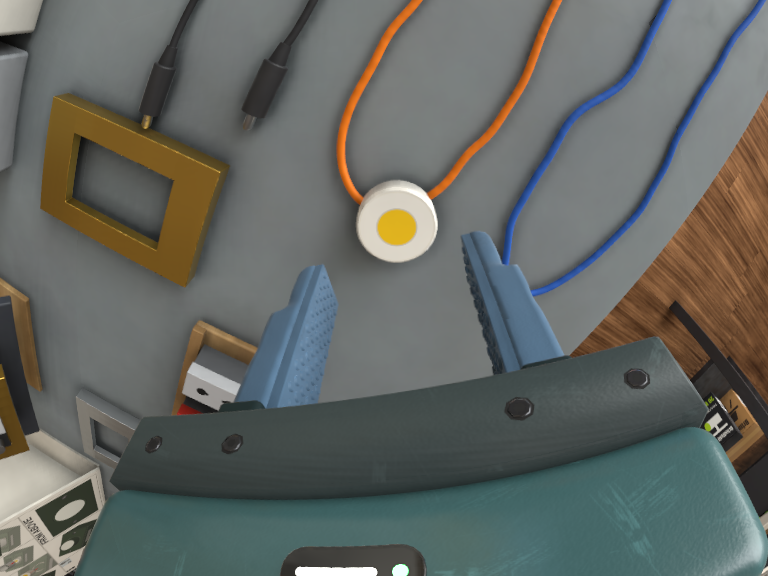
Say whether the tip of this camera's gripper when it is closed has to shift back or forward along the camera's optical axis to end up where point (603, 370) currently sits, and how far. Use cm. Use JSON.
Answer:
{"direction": "back", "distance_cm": 9.5}

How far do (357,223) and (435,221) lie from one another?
0.04 metres

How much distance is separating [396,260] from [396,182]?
3.9 cm

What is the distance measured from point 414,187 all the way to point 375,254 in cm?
3.9

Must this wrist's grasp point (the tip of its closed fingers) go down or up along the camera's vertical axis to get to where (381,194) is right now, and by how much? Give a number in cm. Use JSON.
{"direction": "up", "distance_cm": 3.7}

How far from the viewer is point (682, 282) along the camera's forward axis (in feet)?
3.68

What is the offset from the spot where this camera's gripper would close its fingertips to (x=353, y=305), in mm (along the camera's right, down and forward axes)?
(-23, 17, 81)

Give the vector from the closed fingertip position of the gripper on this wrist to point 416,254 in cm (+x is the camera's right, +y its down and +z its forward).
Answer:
(1.2, -1.0, 4.4)

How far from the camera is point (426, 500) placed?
47 mm

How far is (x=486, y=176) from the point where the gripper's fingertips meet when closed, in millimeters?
79

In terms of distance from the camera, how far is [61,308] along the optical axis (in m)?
0.24

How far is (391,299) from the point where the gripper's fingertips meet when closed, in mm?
79

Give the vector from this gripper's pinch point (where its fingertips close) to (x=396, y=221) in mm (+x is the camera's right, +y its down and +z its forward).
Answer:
(1, -25, 35)

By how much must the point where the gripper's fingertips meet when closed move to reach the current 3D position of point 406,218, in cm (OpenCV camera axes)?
(0.6, -2.7, 3.4)

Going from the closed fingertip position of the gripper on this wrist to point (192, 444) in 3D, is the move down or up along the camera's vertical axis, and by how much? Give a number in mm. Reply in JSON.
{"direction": "down", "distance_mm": 37}

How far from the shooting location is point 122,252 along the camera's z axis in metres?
0.20

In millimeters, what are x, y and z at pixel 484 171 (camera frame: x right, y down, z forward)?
(51, -59, 189)

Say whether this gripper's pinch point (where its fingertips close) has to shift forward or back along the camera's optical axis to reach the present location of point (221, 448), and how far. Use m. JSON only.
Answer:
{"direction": "back", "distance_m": 0.089}

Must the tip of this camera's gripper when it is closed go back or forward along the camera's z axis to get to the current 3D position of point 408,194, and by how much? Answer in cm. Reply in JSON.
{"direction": "forward", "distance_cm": 2.8}

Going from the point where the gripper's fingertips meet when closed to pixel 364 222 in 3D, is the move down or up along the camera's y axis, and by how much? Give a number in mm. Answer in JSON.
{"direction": "up", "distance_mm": 25}
